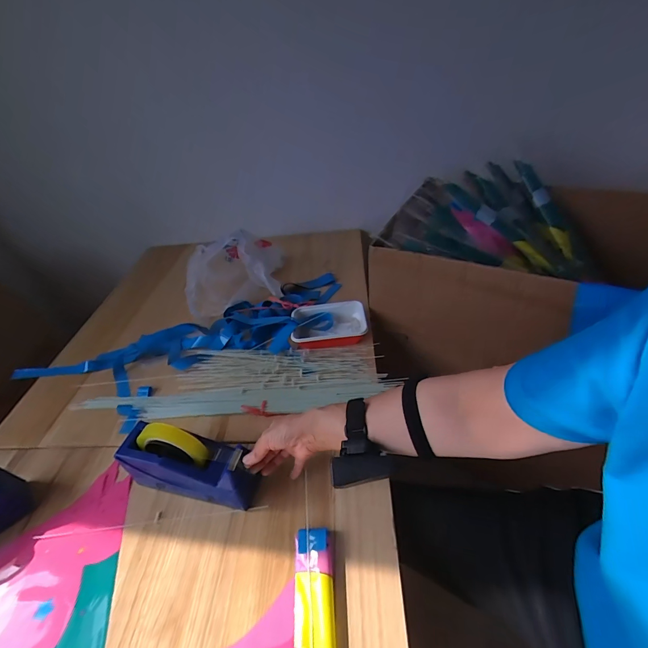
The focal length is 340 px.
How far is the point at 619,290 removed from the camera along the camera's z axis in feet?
1.638

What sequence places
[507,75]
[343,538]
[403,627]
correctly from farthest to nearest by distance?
[507,75]
[343,538]
[403,627]

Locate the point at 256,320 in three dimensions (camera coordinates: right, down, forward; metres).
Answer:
(-0.164, -0.009, 0.816)

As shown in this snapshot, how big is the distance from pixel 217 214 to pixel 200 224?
11.3 centimetres

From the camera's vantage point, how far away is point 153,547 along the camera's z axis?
19.46 inches

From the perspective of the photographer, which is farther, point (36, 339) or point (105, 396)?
point (36, 339)

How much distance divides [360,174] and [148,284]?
0.982 meters

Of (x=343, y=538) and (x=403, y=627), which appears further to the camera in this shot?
(x=343, y=538)

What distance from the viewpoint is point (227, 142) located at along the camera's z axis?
0.774 m

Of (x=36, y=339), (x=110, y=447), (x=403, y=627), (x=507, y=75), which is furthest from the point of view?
(x=36, y=339)

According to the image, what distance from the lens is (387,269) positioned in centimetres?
68.1

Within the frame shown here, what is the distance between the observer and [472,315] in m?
0.699

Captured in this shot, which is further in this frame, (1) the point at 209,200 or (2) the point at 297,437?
(1) the point at 209,200

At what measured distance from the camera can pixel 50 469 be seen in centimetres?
61.0

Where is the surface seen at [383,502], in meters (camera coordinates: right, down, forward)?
(0.090, 0.266, 0.502)

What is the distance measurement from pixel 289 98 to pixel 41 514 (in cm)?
78.3

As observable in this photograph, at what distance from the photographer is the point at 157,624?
43.0 cm

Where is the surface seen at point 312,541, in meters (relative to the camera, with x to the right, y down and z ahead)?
(-0.016, 0.304, 0.468)

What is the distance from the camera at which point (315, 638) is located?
400 mm

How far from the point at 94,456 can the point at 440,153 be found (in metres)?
0.895

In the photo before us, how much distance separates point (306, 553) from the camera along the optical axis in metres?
0.459

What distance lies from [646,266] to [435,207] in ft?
1.581

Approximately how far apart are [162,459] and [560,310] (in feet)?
2.266
